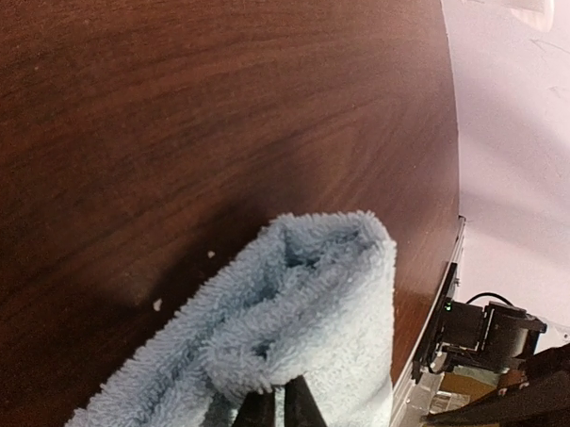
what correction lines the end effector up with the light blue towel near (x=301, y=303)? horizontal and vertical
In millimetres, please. right: 6 millimeters / up: 32 millimeters
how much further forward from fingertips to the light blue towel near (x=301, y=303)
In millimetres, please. around 5 millimeters
